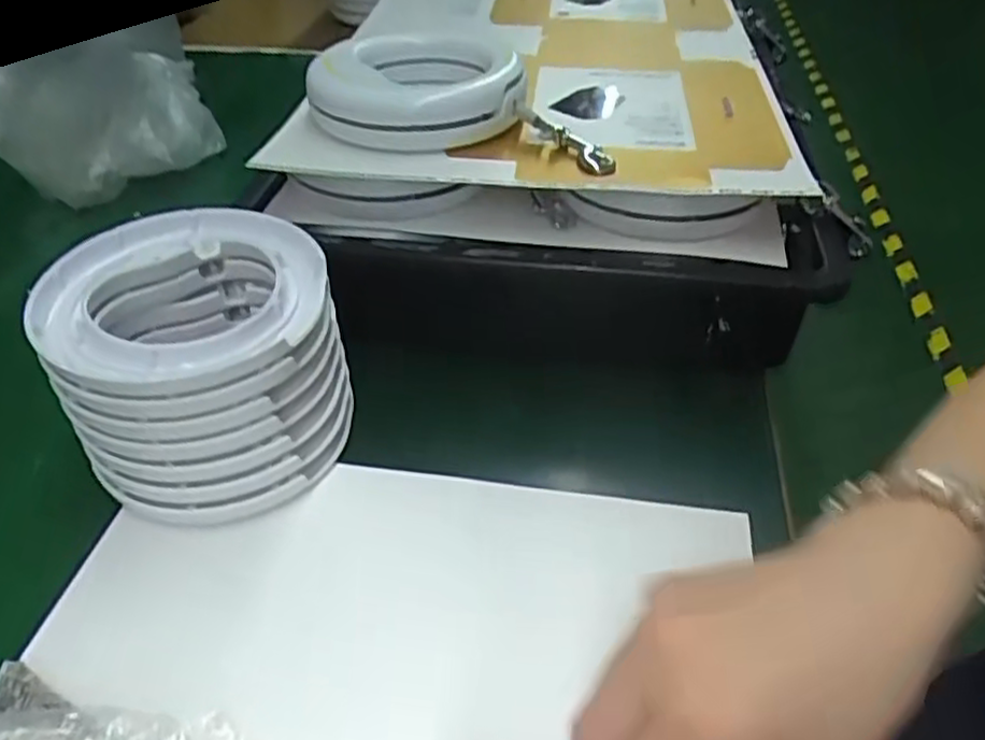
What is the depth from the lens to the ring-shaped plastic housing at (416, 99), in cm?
46.9
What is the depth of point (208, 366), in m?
0.34
